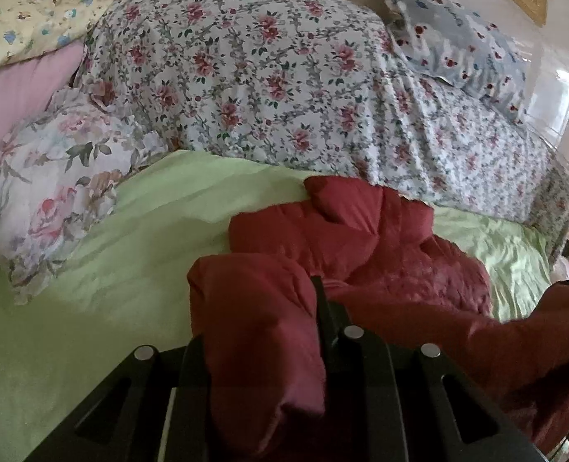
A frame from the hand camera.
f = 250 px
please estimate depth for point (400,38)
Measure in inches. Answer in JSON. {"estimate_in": 14.5}
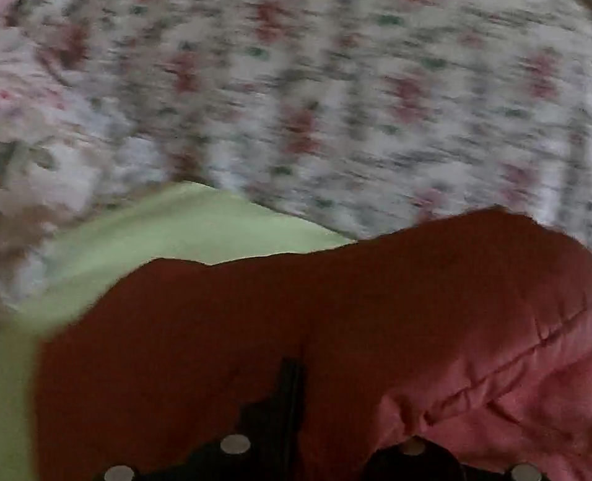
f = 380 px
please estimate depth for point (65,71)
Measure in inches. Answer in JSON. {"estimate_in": 13.5}
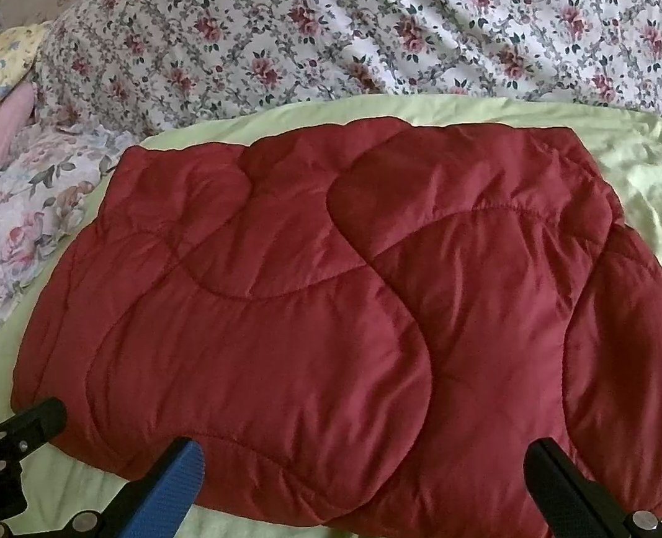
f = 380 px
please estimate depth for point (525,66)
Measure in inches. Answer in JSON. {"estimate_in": 17.2}
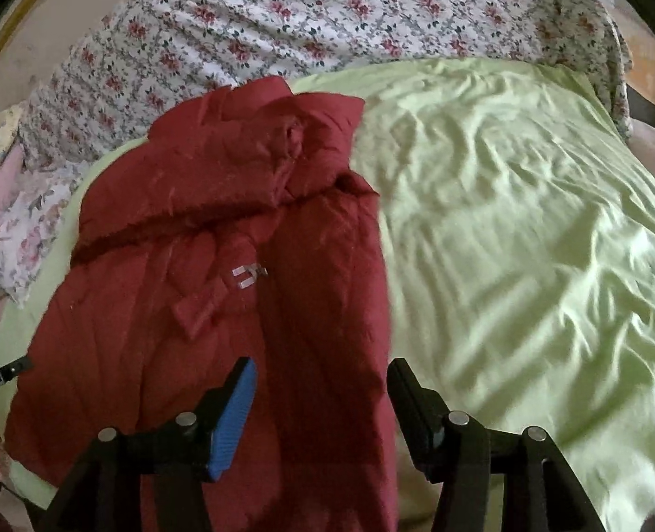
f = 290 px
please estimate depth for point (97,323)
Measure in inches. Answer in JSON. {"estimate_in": 9.5}
